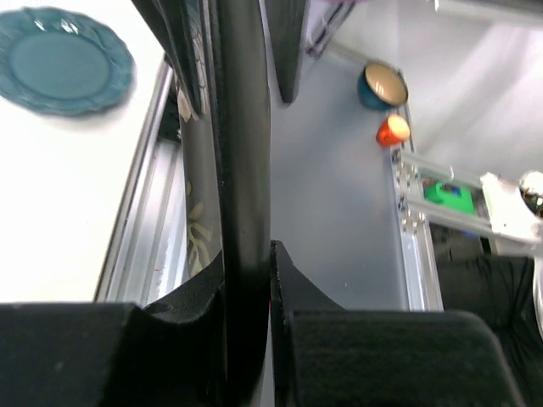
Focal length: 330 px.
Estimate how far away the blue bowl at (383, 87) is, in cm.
74.1
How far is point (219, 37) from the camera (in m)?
0.074
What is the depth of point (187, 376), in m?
0.059
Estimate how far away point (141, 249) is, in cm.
45.6
